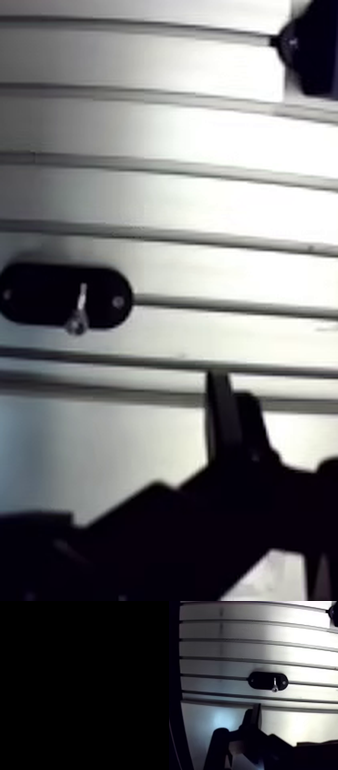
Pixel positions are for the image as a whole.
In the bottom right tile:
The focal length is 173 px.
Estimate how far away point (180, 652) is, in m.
0.42
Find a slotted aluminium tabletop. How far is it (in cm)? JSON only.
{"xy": [214, 650], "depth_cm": 42.5}
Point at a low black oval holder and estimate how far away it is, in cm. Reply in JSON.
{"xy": [261, 680], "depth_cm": 44.4}
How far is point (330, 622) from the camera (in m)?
0.41
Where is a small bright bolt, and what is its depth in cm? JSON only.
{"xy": [274, 685], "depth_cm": 41.5}
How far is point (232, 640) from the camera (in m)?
0.42
